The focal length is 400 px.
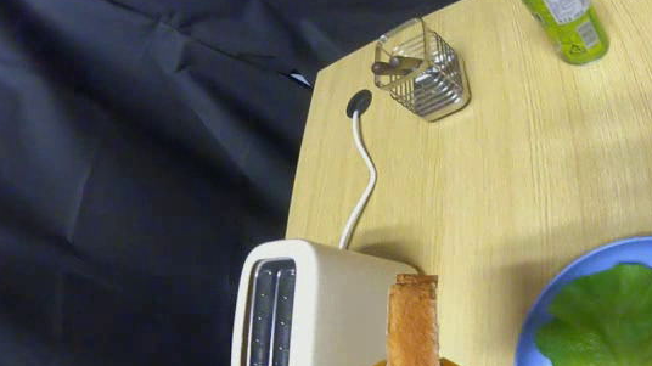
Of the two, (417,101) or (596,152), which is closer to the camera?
(596,152)

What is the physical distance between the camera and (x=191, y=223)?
2.864 ft

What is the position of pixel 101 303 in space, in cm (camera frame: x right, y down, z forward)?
(-47.5, 26.3, 69.0)

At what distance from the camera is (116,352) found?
66.5 centimetres

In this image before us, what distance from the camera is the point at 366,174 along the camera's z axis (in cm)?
56.1

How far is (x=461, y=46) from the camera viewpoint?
50.8 cm

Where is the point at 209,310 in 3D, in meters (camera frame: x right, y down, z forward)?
(-0.272, 0.316, 0.827)

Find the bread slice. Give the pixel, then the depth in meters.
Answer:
(412, 345), 0.107 meters

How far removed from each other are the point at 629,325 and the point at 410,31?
0.429 metres

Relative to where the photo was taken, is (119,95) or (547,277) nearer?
(547,277)

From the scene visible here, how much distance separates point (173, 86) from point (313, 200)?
0.536 metres

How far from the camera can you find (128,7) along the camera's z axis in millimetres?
782

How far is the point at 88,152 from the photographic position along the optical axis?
76.9 cm

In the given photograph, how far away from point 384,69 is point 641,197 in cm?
27.1

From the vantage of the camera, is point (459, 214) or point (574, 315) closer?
point (574, 315)

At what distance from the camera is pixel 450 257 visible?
40.2cm

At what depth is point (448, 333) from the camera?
0.366m

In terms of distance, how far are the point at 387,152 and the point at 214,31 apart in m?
0.596
